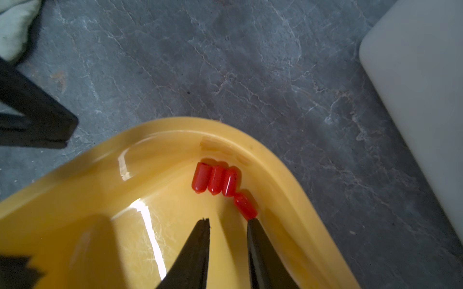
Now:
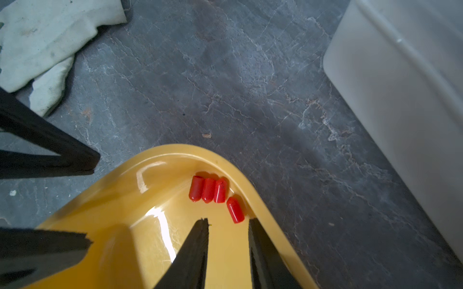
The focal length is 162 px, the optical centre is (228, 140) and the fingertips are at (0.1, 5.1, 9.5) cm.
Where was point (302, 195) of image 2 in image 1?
[323, 199]
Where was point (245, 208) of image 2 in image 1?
[258, 206]
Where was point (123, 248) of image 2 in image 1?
[100, 244]
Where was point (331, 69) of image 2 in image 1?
[370, 58]
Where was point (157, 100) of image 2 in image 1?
[154, 70]
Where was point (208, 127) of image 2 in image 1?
[218, 111]
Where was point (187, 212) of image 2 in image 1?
[186, 204]
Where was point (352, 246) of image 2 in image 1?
[372, 257]
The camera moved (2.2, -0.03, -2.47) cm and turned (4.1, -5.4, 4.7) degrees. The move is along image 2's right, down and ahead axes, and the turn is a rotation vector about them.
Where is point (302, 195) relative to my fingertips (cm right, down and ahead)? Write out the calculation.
Same point in image 1: (323, 199)
Lens distortion: small
Without the rotation = (323, 199) rotated by (-4.1, 5.4, -4.7) degrees = (354, 207)
Disparity in x = 354 - 302 = 52 px
Pixels from centre = 354 - 228 = 126 px
Depth = (focal length * move right - pixels from centre * move ahead) / disparity = (162 * 2.2 - 126 * (-2.47)) / 52 = (356.4 - (-311.22)) / 52 = 667.62 / 52 = 12.8 cm
Right of the camera ~ 5.9 cm
Down from the camera ~ 4.1 cm
From the fingertips = (right, down, depth) - fingertips = (5.9, 4.1, 12.8) - (0.1, 5.1, 9.5) = (5.8, -1.0, 3.3) cm
Between the fingers? no
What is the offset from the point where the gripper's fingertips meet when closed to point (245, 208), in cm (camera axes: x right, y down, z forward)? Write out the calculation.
Same point in image 1: (258, 206)
Lens distortion: small
Without the rotation = (258, 206) rotated by (-4.1, 5.4, -4.7) degrees = (282, 218)
Disparity in x = 282 - 245 = 37 px
Pixels from centre = 282 - 228 = 54 px
Depth = (focal length * move right - pixels from centre * move ahead) / disparity = (162 * 2.2 - 54 * (-2.47)) / 37 = (356.4 - (-133.38)) / 37 = 489.78 / 37 = 13.2 cm
Right of the camera ~ 1.5 cm
Down from the camera ~ 5.2 cm
From the fingertips = (right, down, depth) - fingertips = (1.5, 5.2, 13.2) - (0.1, 5.1, 9.5) = (1.4, 0.1, 3.7) cm
Between the fingers? no
